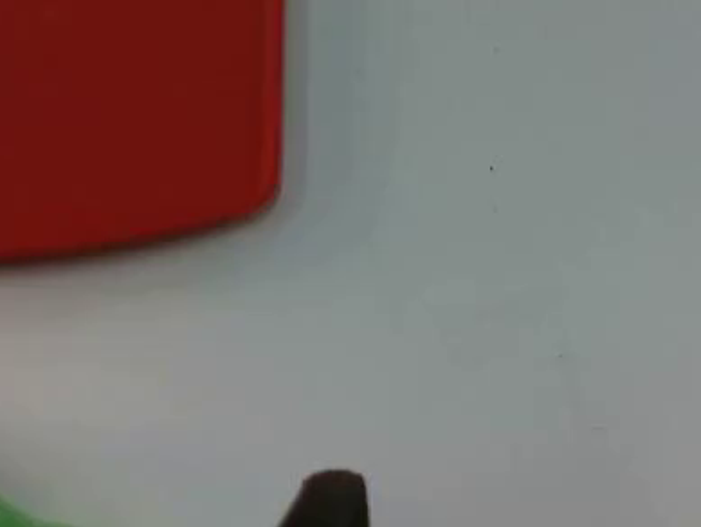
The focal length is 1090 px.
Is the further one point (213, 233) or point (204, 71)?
point (204, 71)

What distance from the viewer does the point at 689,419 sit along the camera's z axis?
431 mm

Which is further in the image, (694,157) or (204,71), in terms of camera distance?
(204,71)

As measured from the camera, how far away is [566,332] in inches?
18.17

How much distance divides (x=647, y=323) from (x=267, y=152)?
197 millimetres

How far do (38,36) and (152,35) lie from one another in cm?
6.2

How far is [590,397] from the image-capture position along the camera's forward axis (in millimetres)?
441

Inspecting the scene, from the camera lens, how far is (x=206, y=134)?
55.2cm

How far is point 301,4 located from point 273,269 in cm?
19.0

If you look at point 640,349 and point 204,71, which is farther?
point 204,71

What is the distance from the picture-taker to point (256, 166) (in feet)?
1.747

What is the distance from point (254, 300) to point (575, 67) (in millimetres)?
213

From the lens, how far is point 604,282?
47.7cm

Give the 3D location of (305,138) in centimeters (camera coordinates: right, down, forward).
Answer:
(-2.3, -6.3, 55.0)

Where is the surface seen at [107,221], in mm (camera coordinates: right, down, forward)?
(-111, -20, 511)

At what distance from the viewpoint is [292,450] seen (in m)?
0.439

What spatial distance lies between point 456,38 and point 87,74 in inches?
7.73

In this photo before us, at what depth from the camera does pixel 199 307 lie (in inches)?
19.22

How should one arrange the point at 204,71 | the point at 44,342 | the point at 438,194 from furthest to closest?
1. the point at 204,71
2. the point at 438,194
3. the point at 44,342

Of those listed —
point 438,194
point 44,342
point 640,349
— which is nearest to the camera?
point 640,349

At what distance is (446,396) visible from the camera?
44.8 centimetres

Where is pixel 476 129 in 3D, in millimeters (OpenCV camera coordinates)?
(63, -67, 543)

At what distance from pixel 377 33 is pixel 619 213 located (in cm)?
17.7
